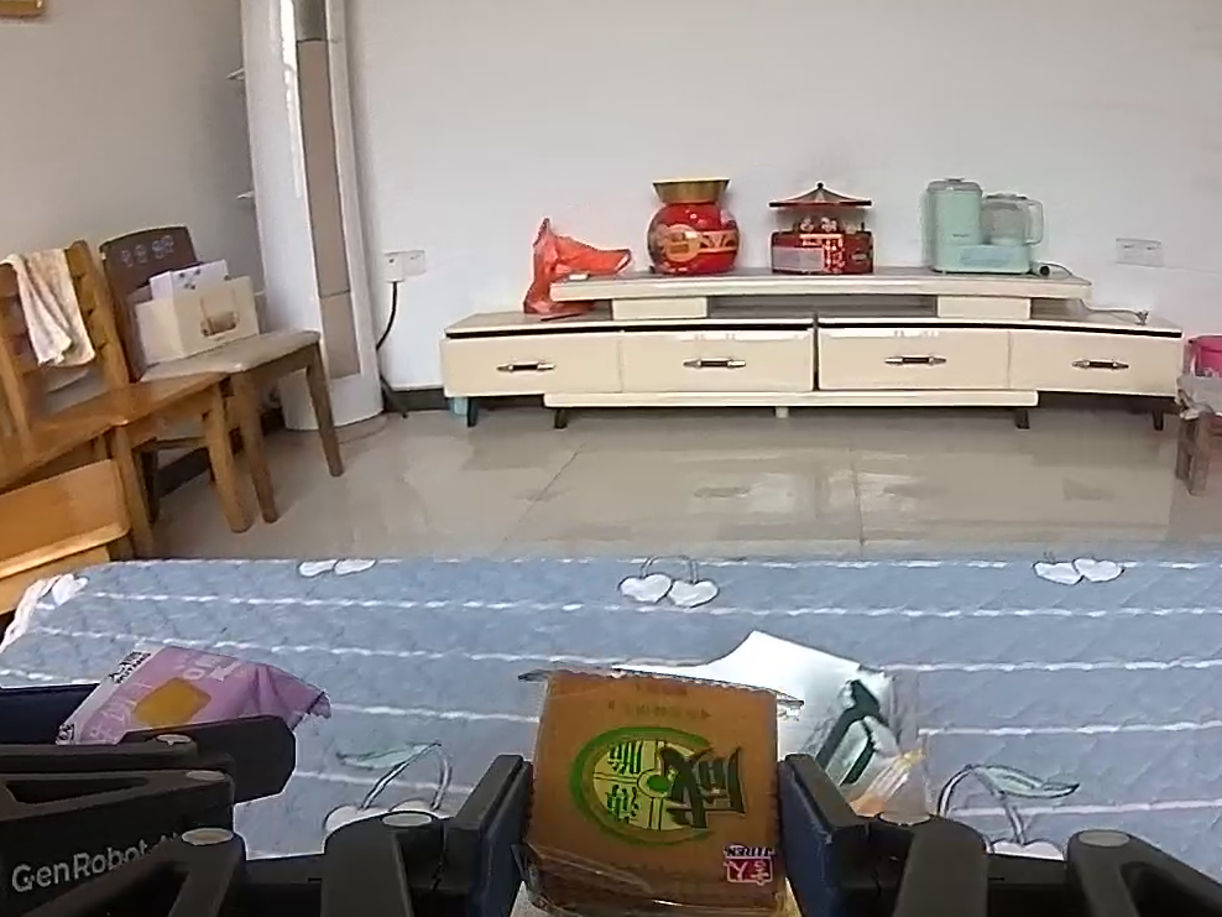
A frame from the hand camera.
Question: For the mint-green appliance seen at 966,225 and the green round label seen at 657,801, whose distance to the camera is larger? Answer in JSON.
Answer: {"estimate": "mint-green appliance"}

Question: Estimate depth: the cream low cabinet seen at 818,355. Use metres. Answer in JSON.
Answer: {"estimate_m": 2.464}

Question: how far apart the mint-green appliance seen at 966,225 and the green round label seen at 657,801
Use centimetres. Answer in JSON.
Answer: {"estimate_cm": 258.0}

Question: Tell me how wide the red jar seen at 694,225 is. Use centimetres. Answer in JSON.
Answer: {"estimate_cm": 25.0}

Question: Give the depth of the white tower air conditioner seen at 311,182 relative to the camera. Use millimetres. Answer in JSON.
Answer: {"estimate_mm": 2392}

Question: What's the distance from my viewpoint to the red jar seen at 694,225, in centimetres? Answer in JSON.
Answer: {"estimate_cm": 246.6}

